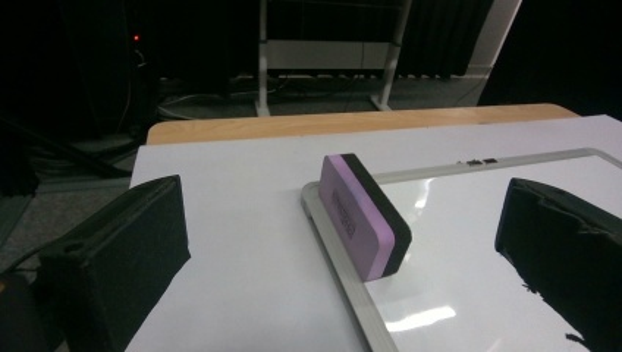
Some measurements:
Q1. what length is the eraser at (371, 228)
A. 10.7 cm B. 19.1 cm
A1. A.

